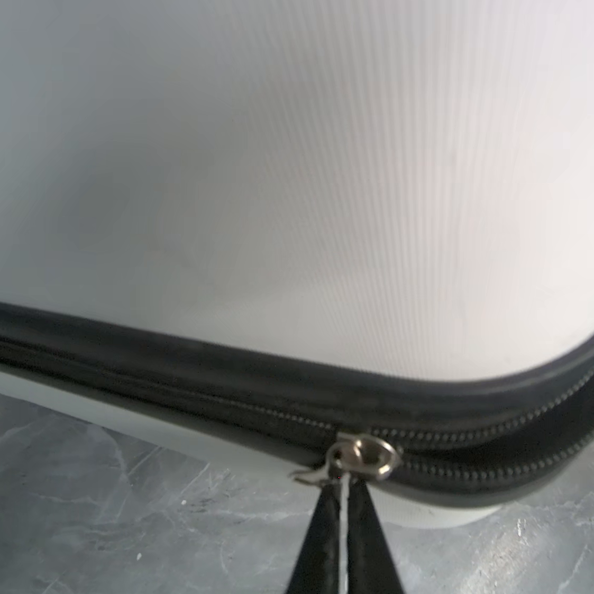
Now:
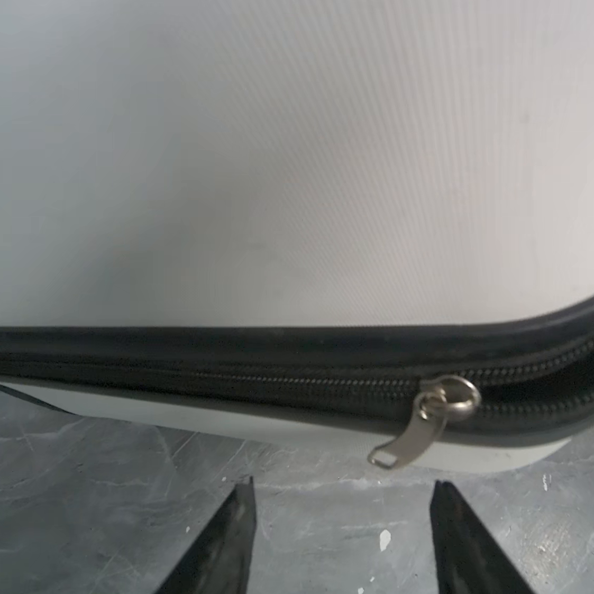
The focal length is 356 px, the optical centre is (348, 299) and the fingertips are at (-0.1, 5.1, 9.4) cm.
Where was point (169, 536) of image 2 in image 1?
[117, 563]
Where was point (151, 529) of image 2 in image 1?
[97, 553]
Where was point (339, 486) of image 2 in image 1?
[307, 518]
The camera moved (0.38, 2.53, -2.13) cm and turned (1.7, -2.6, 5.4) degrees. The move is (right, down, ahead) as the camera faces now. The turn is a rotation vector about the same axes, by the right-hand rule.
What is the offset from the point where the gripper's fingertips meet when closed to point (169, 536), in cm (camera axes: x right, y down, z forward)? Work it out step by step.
Match in image 1: (117, 563)
Lens distortion: small
Corrected for the turn = (117, 563) rotated by (-1.7, 2.6, -5.4) degrees = (160, 592)
Shift in y = 592 - 536 = 56 px
Pixels from centre = 592 - 299 = 293 px
Depth = (focal length * move down - pixels from centre * move ahead) / shift = (356 * 2.53 - 293 * (-2.13)) / 56 = (900.68 - (-624.09)) / 56 = 1524.77 / 56 = 27.2 cm
Right of the camera: about -13.7 cm
Down from the camera: about 17.0 cm
Offset = (right, down, depth) - fingertips = (-13.7, 17.0, 27.2) - (-0.1, 5.1, 9.4) = (-13.6, 11.9, 17.8) cm
Is that point where the fingertips would close? no
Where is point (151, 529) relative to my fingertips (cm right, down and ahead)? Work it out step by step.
Match in image 1: (97, 553)
Lens distortion: small
Corrected for the turn = (97, 553) rotated by (-1.7, 2.6, -5.4) degrees = (140, 583)
Shift in y = 583 - 529 = 54 px
Pixels from centre = 583 - 299 = 284 px
Depth = (focal length * move down - pixels from centre * move ahead) / shift = (356 * 2.53 - 284 * (-2.13)) / 54 = (900.68 - (-604.92)) / 54 = 1505.6 / 54 = 27.9 cm
Right of the camera: about -15.5 cm
Down from the camera: about 16.8 cm
Offset = (right, down, depth) - fingertips = (-15.5, 16.8, 27.9) - (-0.1, 5.1, 9.4) = (-15.4, 11.7, 18.5) cm
Is that point where the fingertips would close? no
